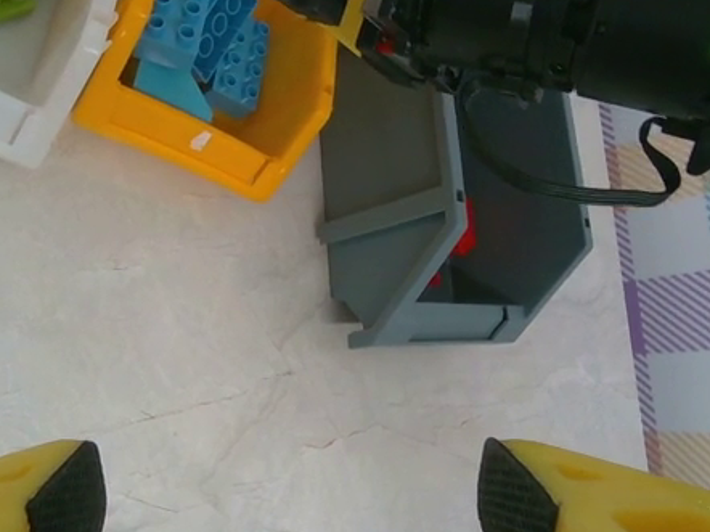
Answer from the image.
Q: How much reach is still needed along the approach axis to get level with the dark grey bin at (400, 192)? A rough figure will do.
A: 28cm
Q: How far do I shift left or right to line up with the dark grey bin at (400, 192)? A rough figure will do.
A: 7cm right
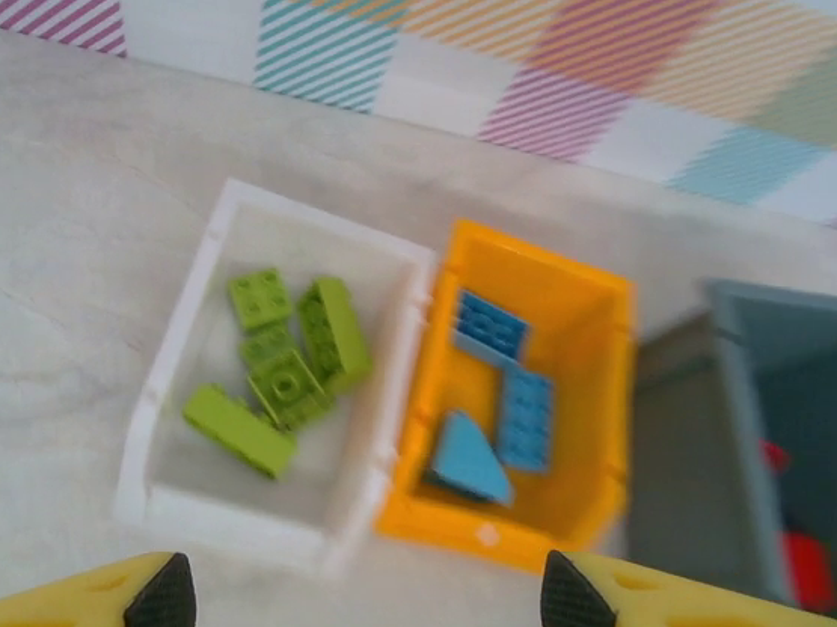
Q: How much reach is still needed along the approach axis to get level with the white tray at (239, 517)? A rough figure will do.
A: 16cm
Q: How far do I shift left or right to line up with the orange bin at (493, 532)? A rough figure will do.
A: 7cm right
